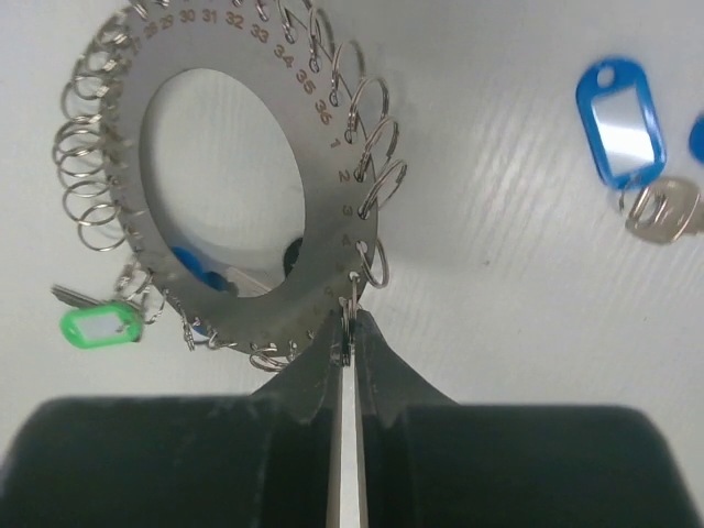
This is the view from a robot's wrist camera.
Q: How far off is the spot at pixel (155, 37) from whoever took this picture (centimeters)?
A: 17.0 cm or so.
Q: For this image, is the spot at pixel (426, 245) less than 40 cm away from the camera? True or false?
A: True
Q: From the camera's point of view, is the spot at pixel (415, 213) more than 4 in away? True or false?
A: True
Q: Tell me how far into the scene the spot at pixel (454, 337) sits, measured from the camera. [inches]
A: Close to 7.8 in.
